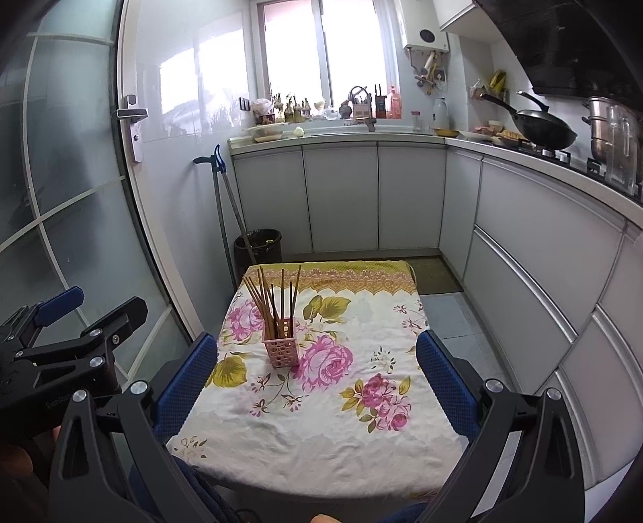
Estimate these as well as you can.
### How far is it from point (x=156, y=144) over to point (x=261, y=391)? (Unit: centimetres) Return JSON.
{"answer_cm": 80.9}

### Measure the straight-line distance from point (x=412, y=182) to point (x=383, y=71). (Unit: centimetres) Return JSON.
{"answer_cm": 103.9}

### How far from the camera would you say point (x=261, y=391) is? (Unit: centimetres) Return JSON.
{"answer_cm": 49.7}

### What's the camera depth reading for point (x=412, y=182)? (Unit: centimetres) Return JSON.
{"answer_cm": 124.5}

### Where along the depth axis is point (x=461, y=127), counting from the camera? (Unit: centimetres) Return JSON.
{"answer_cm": 127.7}

### Is point (x=156, y=144) located more distant from the camera compared to point (x=383, y=71)? Return JSON.
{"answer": false}

